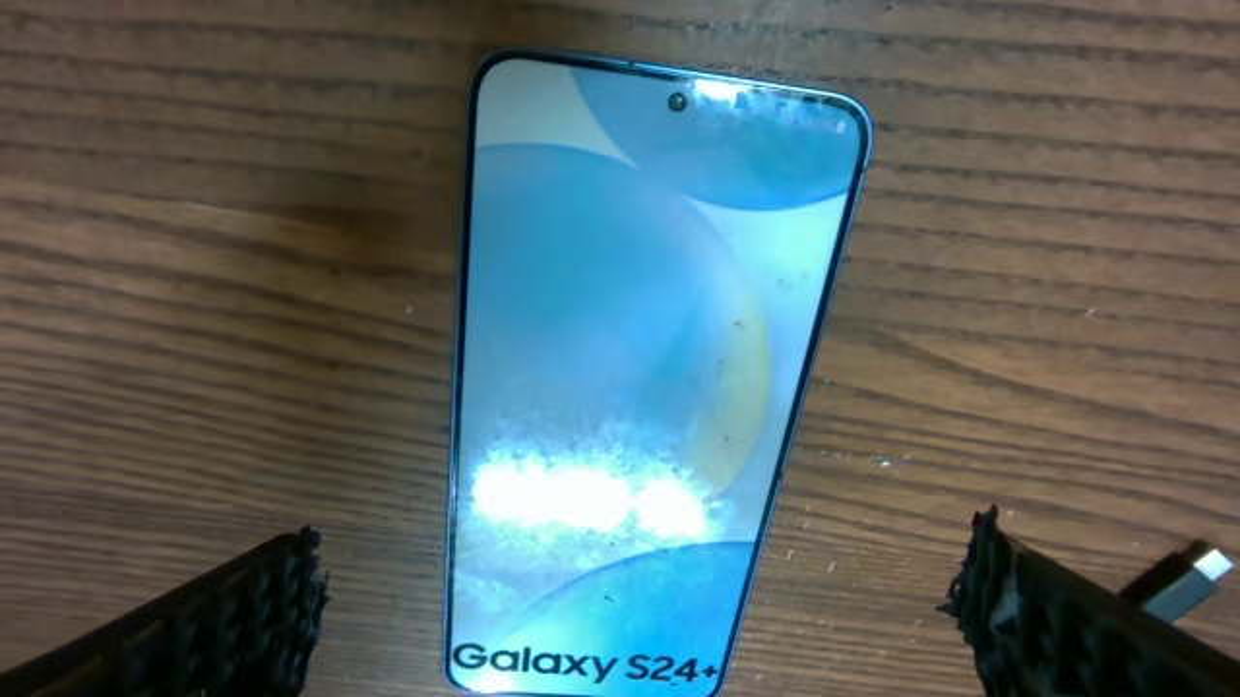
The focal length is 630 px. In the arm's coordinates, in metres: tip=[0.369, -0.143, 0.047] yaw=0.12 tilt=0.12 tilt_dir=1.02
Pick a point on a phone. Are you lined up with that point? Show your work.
Phone: pixel (665, 177)
Going straight down, the gripper lands at: (602, 428)
Gap right in the image ≈ 0.012 m
Gap up in the image ≈ 0.054 m
Image right, in the arm's axes = (cos(yaw), sin(yaw)) = (cos(0.12), sin(0.12)) = (0.993, 0.120)
Image up, in the arm's axes = (-sin(yaw), cos(yaw)) = (-0.120, 0.993)
Move = gap right * image right + gap up * image up = 0.012 * (0.993, 0.120) + 0.054 * (-0.120, 0.993) = (0.005, 0.055) m
Goal = tip + move = (0.369, -0.143) + (0.005, 0.055) = (0.374, -0.088) m
Length of the move = sqrt(0.005^2 + 0.055^2) = 0.055 m
Lined up (within 0.02 m)? 0.055 >= 0.02, so no
